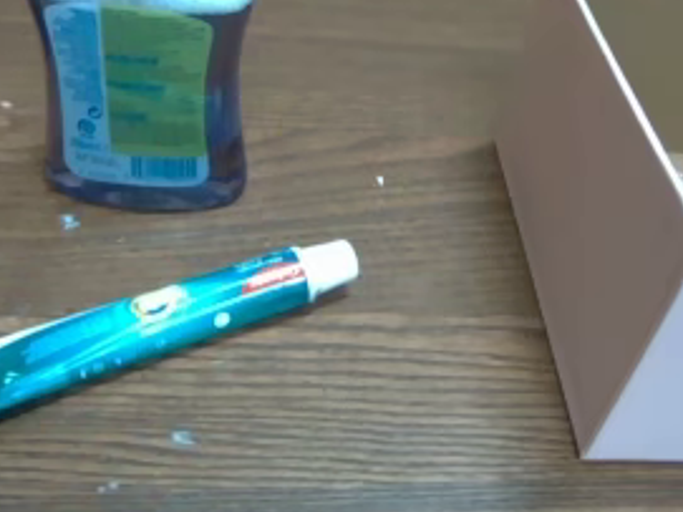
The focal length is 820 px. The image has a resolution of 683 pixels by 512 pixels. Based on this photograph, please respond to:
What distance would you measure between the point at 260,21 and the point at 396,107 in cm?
10.8

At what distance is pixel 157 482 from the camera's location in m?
0.26

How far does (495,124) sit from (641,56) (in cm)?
8.0

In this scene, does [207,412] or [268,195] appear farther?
[268,195]

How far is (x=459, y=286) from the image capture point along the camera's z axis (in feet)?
1.10

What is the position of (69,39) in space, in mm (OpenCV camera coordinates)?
(-96, -77, 290)

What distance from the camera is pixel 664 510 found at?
270 millimetres

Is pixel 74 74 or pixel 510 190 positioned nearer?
pixel 74 74

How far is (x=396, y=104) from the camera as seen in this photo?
42.5cm

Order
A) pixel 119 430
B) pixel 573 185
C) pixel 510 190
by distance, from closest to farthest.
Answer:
1. pixel 119 430
2. pixel 573 185
3. pixel 510 190

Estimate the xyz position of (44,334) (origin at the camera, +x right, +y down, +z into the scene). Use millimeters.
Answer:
(-100, 26, 279)

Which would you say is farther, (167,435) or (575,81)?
(575,81)

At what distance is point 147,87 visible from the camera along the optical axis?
302 millimetres

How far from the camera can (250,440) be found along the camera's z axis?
0.27 meters

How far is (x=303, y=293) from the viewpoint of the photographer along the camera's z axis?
0.995 feet

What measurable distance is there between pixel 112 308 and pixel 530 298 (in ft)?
0.54

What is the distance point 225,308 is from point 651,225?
145mm

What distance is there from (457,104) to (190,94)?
174 mm

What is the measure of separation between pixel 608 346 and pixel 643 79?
17.8 centimetres

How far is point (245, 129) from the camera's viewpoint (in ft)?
1.30

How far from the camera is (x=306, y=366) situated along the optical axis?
297 millimetres

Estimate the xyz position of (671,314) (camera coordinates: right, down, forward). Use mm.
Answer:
(92, 16, 225)

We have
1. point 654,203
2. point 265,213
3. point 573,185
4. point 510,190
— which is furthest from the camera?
point 510,190
